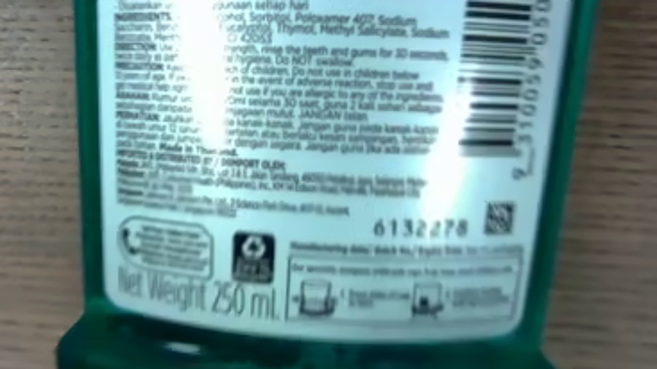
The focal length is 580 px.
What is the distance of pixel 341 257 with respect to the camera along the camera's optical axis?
0.07m

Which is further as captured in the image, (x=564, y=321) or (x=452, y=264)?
(x=564, y=321)

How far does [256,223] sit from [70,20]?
6.2 centimetres

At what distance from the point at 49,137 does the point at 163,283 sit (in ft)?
0.17

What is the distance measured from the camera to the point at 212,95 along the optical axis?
2.65 inches

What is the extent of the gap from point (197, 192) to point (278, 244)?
0.01 meters

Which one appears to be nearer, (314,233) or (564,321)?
(314,233)

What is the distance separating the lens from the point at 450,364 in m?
0.07

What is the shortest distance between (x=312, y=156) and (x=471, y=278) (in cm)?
2.5

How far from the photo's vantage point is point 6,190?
0.11 meters

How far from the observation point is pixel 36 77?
0.10 meters

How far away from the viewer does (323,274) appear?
7.0cm

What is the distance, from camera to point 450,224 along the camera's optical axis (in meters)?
0.07

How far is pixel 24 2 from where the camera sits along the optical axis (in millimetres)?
102

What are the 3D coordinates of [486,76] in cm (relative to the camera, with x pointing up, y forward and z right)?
(1.2, 7.0, 1.8)

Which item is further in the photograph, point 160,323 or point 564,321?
point 564,321

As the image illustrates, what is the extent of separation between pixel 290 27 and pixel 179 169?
0.02 metres

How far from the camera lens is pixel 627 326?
114mm

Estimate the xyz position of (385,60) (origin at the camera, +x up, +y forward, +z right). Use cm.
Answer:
(1.4, 6.7, 0.6)

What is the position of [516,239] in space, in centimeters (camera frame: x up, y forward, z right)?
(-0.7, 7.6, 2.3)

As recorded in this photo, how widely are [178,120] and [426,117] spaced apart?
0.096 ft
